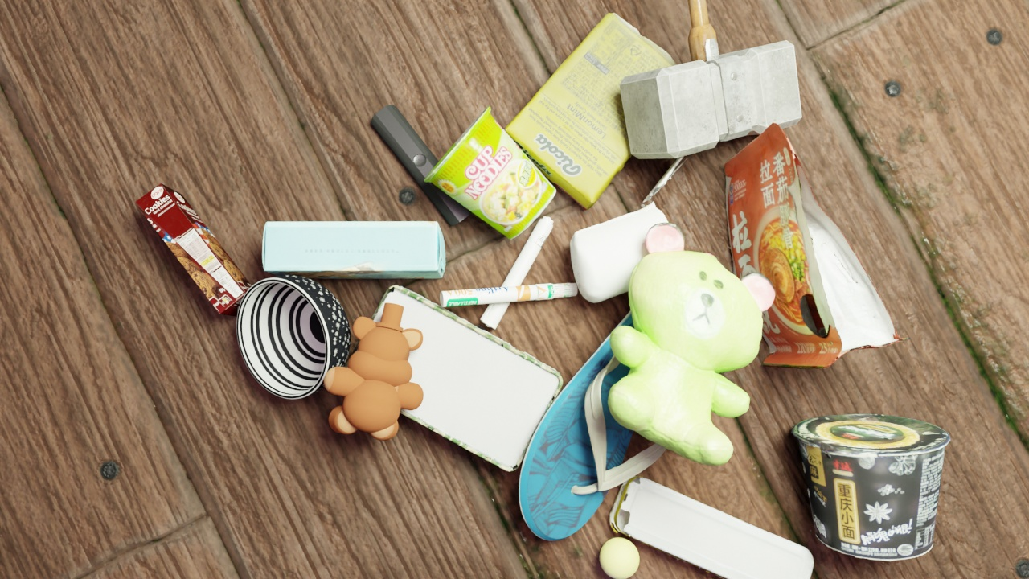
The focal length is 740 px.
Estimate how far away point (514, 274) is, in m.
0.770
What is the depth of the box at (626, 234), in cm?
75.8
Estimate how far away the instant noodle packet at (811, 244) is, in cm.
71.6
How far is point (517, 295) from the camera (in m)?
0.750
